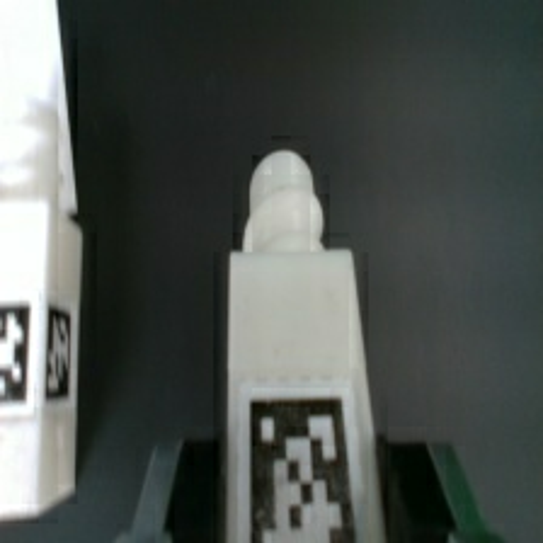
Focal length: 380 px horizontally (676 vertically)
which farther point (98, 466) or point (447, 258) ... Point (447, 258).
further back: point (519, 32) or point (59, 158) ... Point (519, 32).
